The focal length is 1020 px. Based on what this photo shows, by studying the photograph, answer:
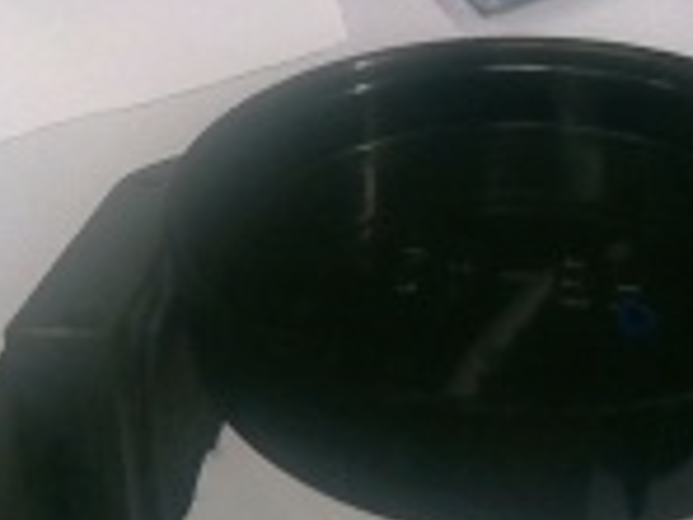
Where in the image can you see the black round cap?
(536,274)

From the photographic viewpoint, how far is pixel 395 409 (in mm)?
77

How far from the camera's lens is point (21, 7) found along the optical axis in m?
0.226

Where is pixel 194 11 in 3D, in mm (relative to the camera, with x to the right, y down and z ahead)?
(-34, -56, 230)

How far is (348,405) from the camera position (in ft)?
0.258

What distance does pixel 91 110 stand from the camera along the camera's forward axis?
211 mm

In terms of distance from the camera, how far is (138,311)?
0.080 m

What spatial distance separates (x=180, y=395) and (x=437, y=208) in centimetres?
4.9

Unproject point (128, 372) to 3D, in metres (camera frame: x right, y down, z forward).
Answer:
(-0.016, 0.008, 0.078)

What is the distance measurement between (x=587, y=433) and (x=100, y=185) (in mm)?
145

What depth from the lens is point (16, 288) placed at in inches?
7.35

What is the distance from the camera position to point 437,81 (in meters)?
0.130

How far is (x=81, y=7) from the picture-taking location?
8.97 inches
